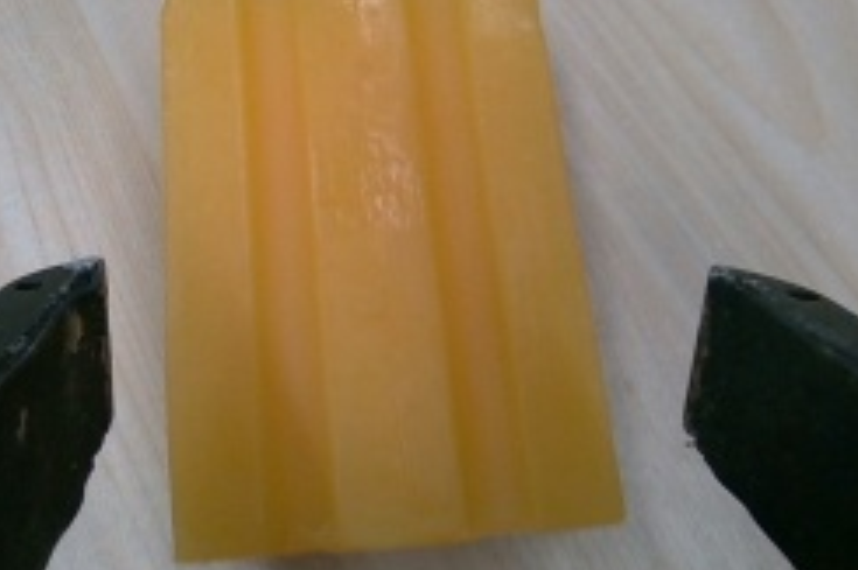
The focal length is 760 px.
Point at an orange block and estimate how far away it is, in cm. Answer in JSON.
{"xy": [383, 389], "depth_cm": 12.5}
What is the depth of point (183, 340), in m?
0.127
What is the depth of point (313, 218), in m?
0.132
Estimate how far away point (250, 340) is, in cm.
12.6
